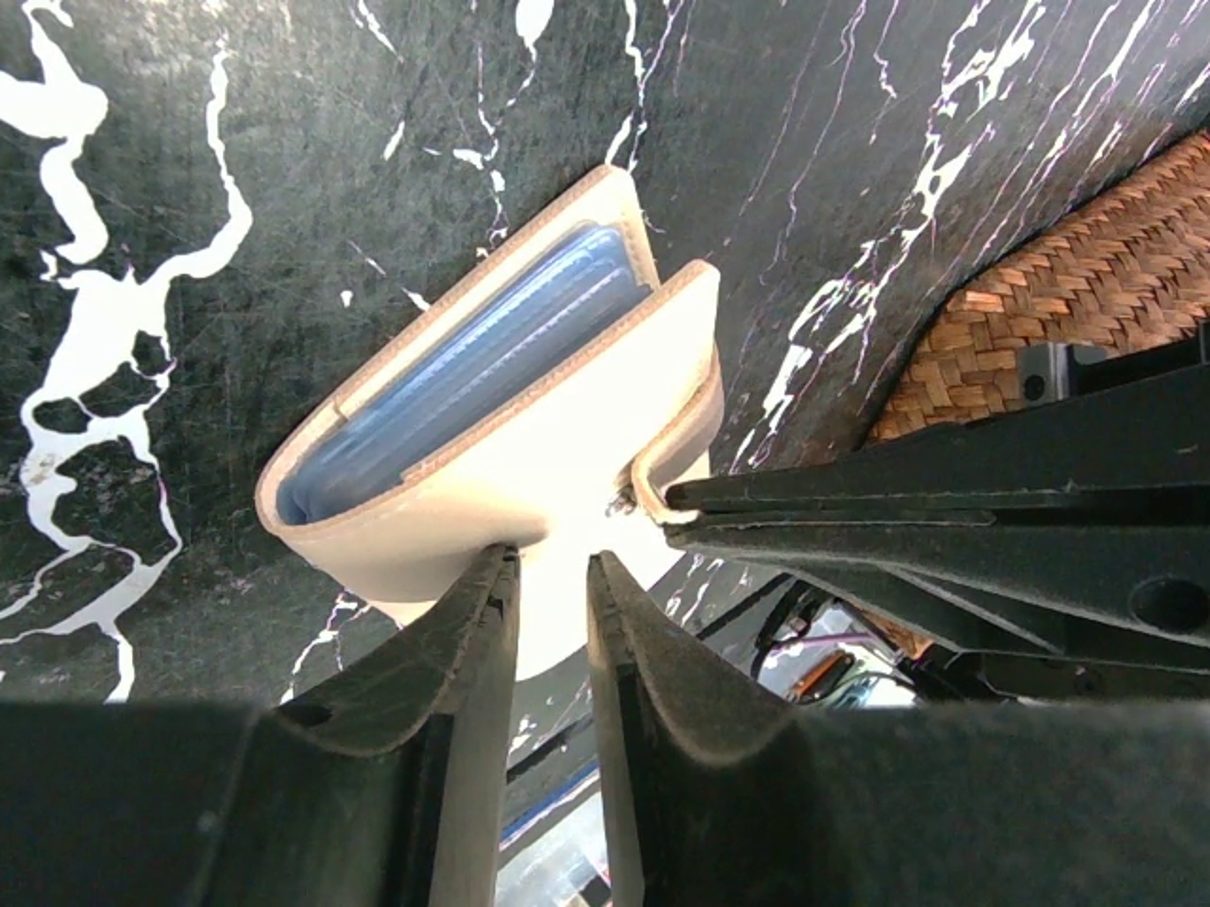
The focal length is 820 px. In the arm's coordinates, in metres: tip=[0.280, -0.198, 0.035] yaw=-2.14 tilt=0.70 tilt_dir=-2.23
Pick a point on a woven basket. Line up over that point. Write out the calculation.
Woven basket: at (1173, 250)
Going straight down, the gripper lands at: (537, 548)
Error right in the picture: about 0.331 m
Error up in the picture: about -0.090 m (measured parallel to the ground, though from here the point appears above the landing spot)
Picture right, in the arm's axes = (cos(yaw), sin(yaw)) = (cos(-2.14), sin(-2.14)) = (-0.539, -0.842)
Picture up, in the arm's axes = (-sin(yaw), cos(yaw)) = (0.842, -0.539)
Move = error right * picture right + error up * picture up = 0.331 * (-0.539, -0.842) + (-0.090) * (0.842, -0.539) = (-0.254, -0.230) m
Goal = tip + move = (0.280, -0.198) + (-0.254, -0.230) = (0.026, -0.428) m
Distance to move = sqrt((-0.254)^2 + (-0.230)^2) = 0.343 m
Lined up before the move (within 0.02 m)? 0.343 >= 0.02, so no
